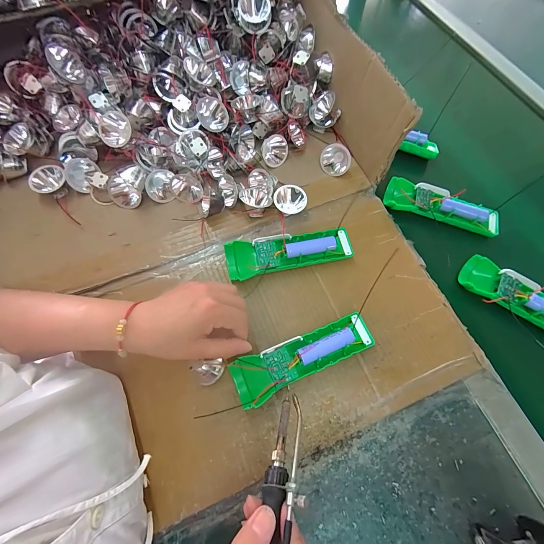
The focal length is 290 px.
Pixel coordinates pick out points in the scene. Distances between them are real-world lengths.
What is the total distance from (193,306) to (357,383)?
20.2cm

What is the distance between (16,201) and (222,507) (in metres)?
0.44

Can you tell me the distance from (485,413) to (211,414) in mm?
297

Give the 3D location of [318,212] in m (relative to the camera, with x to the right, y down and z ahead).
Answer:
(0.065, -0.083, 0.402)

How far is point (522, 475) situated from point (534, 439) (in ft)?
0.13

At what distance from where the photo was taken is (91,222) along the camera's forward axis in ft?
1.21

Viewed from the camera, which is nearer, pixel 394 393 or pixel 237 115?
pixel 394 393

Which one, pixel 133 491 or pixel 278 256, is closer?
pixel 133 491

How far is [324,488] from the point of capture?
0.943ft

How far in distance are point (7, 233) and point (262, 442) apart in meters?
0.39

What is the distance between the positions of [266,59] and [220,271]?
0.31 m

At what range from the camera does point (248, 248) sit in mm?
357

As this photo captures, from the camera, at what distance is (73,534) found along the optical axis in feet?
0.59

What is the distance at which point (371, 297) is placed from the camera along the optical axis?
1.176ft

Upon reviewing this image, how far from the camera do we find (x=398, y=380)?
31.9 cm

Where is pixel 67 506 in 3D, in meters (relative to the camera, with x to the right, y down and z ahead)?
(-0.131, 0.150, 0.184)

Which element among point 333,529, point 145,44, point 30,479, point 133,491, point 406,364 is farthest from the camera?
point 145,44

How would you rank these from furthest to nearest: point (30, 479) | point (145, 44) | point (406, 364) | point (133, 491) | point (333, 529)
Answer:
point (145, 44) > point (406, 364) > point (333, 529) > point (133, 491) > point (30, 479)

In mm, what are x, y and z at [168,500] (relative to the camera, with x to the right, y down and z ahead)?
(-100, 219, 276)

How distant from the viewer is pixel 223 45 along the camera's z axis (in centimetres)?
41.1

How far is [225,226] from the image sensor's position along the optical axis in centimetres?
38.6

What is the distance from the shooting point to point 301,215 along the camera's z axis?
40.1 centimetres

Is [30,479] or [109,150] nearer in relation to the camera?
[30,479]
